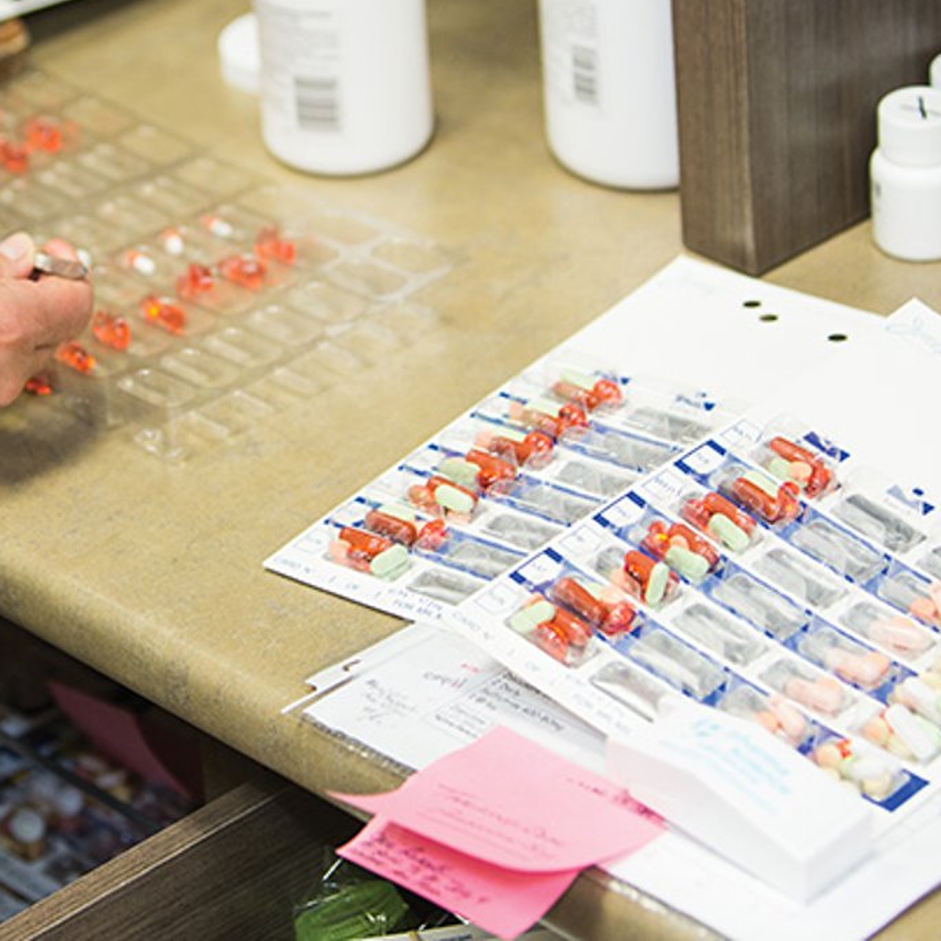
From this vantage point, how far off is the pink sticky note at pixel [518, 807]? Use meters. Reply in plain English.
Approximately 1.129m.
